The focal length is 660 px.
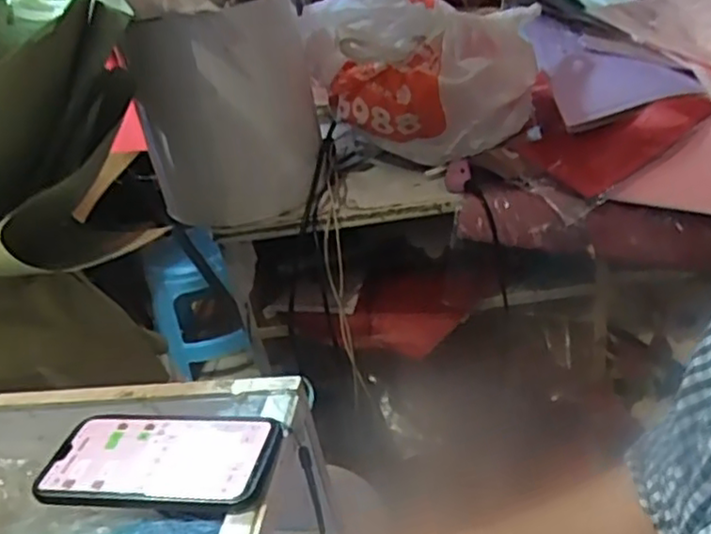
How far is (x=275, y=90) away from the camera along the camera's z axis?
2.946ft

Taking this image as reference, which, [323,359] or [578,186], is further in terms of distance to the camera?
[323,359]

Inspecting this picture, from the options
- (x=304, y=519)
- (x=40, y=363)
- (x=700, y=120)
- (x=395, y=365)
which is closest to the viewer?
(x=304, y=519)

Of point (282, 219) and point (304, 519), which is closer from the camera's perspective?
point (304, 519)

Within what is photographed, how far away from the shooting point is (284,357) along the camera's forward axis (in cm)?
100.6

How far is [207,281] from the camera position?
5.729 ft

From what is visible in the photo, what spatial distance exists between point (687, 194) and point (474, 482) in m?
0.505

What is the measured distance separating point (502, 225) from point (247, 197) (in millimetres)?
389

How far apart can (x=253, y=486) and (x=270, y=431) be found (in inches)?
1.73

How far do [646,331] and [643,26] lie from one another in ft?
1.610

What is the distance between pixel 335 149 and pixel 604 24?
0.443m

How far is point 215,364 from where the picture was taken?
1.809 meters

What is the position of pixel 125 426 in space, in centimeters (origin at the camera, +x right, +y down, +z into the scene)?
(-16.7, 11.6, 49.4)

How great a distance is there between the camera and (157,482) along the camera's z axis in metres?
0.439

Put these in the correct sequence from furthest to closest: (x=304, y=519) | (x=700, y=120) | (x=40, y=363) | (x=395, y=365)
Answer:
1. (x=395, y=365)
2. (x=700, y=120)
3. (x=40, y=363)
4. (x=304, y=519)

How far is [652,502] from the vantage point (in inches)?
13.95

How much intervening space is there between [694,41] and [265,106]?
0.631m

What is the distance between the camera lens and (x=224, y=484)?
1.417ft

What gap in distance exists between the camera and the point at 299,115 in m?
0.948

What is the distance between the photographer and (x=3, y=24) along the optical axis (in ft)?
1.942

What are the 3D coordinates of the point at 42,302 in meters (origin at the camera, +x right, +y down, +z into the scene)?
(-0.331, 0.038, 0.728)

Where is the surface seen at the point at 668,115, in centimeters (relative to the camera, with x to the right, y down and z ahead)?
(39.6, -19.2, 82.3)

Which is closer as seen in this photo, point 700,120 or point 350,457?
point 700,120
